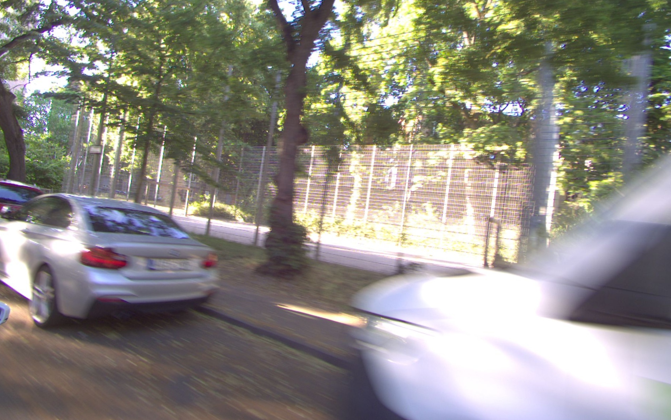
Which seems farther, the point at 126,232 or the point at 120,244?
the point at 126,232

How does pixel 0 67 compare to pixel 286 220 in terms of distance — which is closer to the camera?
pixel 286 220

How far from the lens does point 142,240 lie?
12.8 feet

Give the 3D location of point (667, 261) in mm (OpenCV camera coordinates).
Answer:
(1002, 151, 1047)

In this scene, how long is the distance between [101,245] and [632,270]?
4.07 metres

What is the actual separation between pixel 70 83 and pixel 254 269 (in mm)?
8815

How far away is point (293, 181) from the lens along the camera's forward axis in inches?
292

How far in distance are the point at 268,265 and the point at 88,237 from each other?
406 cm

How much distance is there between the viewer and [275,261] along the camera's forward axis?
728cm

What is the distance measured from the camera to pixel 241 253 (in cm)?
978

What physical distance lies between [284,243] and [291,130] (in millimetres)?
2284

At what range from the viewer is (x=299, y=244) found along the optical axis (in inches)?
304

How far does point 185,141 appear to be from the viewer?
12204 millimetres

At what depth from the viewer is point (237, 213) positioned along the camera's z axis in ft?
96.1

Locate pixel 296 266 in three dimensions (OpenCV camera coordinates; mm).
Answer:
(-809, 1113, 7163)

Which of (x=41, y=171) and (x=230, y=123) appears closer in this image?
(x=230, y=123)

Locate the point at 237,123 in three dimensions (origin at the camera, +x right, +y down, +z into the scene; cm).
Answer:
(-353, -299, 1264)

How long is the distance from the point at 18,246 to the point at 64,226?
75 centimetres

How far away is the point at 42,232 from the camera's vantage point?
4.04 m

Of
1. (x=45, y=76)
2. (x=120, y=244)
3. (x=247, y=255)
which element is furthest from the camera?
(x=45, y=76)

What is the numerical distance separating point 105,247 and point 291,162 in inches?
168

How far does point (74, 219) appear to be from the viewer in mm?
3882

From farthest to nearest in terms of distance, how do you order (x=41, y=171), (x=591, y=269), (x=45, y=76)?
(x=41, y=171) → (x=45, y=76) → (x=591, y=269)
